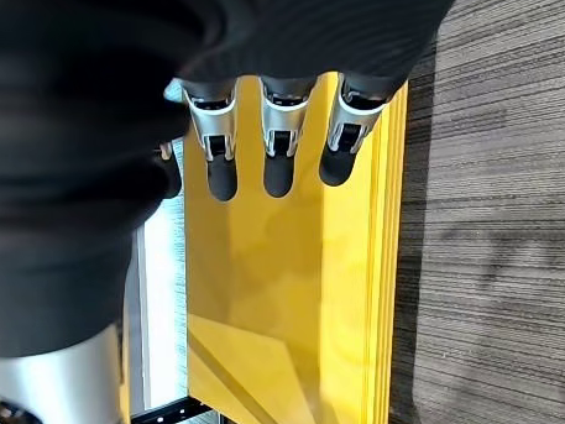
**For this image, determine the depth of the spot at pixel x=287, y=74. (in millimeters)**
85 mm from the camera.

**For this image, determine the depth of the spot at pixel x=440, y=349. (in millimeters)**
615 mm from the camera.

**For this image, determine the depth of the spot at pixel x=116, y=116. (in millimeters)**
52 mm from the camera.

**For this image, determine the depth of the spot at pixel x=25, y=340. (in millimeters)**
58 mm from the camera.

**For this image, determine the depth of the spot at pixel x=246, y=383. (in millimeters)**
620 mm from the camera.

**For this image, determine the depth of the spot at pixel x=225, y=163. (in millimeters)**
172 mm from the camera.

